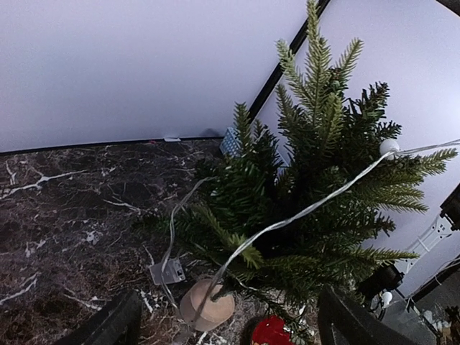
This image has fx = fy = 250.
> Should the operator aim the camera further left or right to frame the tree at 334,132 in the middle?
Right.
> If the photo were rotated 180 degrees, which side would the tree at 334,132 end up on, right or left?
Left.
